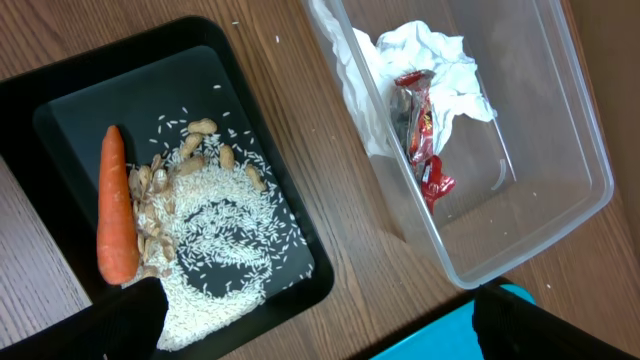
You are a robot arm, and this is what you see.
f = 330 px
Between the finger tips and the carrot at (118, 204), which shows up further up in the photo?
the carrot at (118, 204)
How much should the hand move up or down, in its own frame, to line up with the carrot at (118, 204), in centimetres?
6.4 centimetres down
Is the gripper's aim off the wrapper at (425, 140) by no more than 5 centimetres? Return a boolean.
false
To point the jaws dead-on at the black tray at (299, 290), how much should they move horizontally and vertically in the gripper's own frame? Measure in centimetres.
2.2 centimetres to the left, then 17.0 centimetres down
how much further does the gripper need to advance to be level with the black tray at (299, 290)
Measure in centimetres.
about 17.4 centimetres
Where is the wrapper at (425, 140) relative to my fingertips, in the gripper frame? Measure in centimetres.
9.6 centimetres to the right, then 2.6 centimetres down, then 21.5 centimetres forward
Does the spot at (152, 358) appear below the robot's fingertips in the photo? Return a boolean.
true
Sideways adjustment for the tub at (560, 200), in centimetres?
23.6 centimetres to the right
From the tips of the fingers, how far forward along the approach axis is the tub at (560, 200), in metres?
about 0.207 metres
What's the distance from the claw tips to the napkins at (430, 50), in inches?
about 12.1 inches
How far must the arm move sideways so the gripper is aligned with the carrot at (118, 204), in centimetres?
17.0 centimetres to the left
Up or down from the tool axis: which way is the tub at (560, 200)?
down
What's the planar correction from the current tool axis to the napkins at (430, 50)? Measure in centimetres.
11.0 centimetres to the right, then 4.7 centimetres up
